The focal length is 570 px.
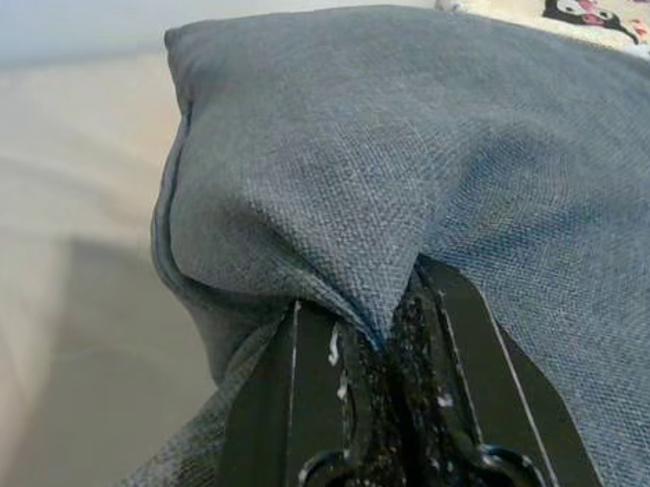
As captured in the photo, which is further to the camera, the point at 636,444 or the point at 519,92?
the point at 519,92

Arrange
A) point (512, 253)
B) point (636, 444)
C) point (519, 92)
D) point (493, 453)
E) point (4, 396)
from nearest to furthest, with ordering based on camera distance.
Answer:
point (493, 453) < point (636, 444) < point (512, 253) < point (519, 92) < point (4, 396)

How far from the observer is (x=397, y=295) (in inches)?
3.20

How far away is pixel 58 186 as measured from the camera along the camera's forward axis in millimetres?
615

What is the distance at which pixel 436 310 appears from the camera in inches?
3.13

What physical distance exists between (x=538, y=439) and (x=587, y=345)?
4.6cm

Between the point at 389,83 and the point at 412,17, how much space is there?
0.065m

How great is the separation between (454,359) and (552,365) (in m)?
0.036

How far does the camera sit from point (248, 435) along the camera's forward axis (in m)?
0.068

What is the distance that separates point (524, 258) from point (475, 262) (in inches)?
0.46

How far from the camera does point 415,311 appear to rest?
80 millimetres

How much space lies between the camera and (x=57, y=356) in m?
0.468

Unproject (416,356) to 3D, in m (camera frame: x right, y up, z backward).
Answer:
(0.012, -0.015, -0.074)

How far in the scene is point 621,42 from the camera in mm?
1100

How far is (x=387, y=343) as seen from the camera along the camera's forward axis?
3.10 inches

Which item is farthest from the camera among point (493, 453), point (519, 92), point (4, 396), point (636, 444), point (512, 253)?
point (4, 396)

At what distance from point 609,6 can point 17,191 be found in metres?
1.242

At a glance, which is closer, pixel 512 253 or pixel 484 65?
pixel 512 253

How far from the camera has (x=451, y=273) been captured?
0.087 metres

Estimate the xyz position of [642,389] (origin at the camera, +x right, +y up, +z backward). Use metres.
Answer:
(0.054, -0.025, -0.095)

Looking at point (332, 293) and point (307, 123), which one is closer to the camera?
point (332, 293)

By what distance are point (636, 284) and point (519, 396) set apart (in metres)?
0.063

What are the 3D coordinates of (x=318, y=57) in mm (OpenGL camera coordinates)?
(-2, 54, -161)
